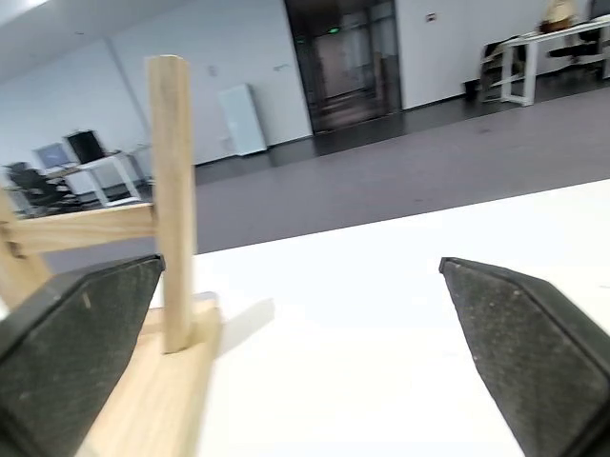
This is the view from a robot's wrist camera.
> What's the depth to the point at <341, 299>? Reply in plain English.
The camera is separated from the point at <341, 299> by 285 millimetres.
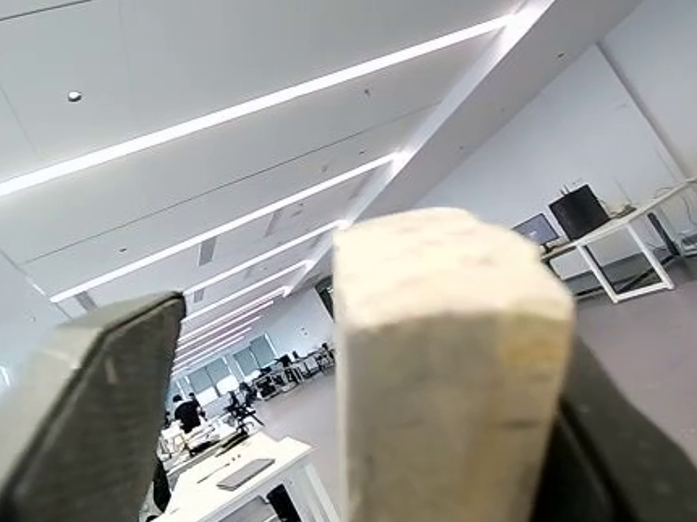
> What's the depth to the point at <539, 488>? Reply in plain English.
The camera is separated from the point at <539, 488> by 65 millimetres.
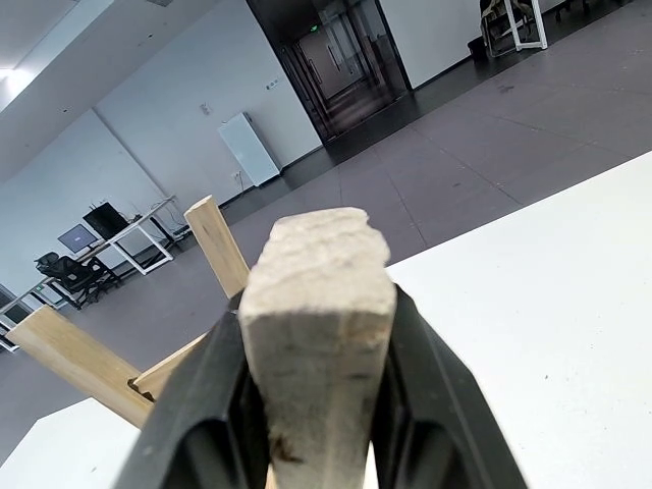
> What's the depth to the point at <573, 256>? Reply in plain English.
The camera is separated from the point at <573, 256> by 310 millimetres.
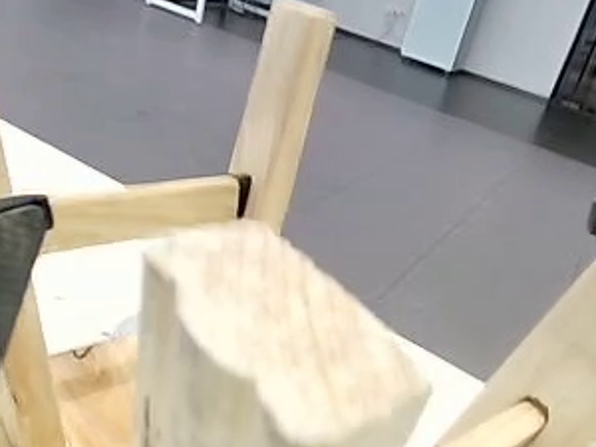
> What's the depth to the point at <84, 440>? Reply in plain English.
The camera is separated from the point at <84, 440> by 298 millimetres.
